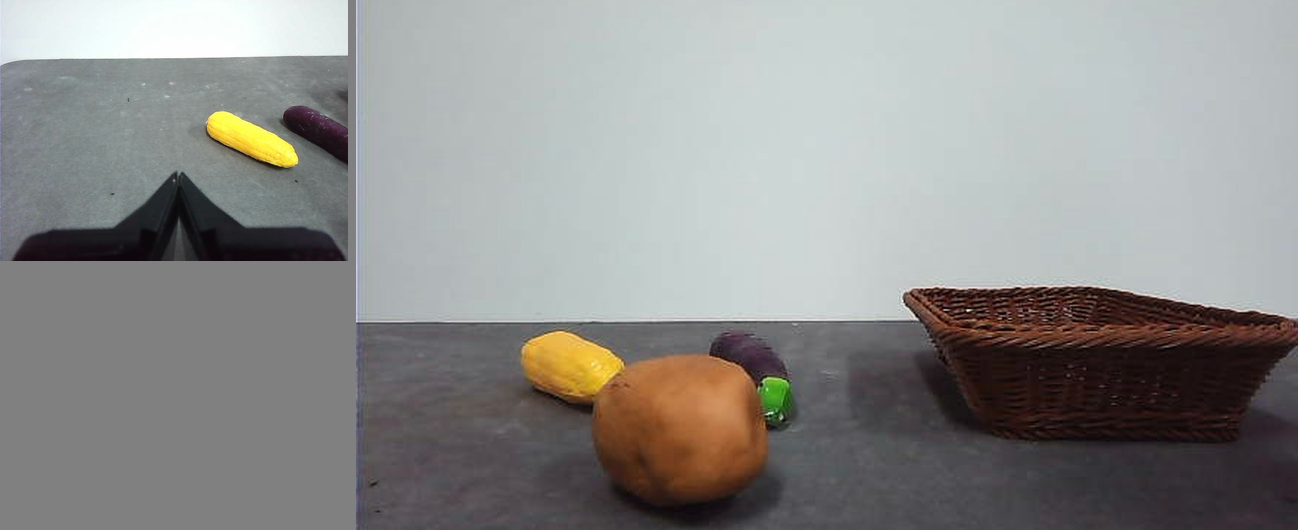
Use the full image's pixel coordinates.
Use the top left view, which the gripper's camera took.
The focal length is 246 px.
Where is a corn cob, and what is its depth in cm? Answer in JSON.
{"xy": [251, 138], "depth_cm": 32.4}
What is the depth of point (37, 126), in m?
0.394
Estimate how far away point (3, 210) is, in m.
0.254
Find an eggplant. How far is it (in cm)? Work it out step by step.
Pixel: (318, 130)
Edge pixels: (313, 143), (328, 117)
Span in the image = √((328 - 313)² + (143 - 117)²) = 30 px
Actual span ≈ 4.3 cm
Depth = focal length × actual span / span in the image = 246 × 4.3 / 30 = 35.3 cm
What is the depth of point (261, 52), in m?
0.744
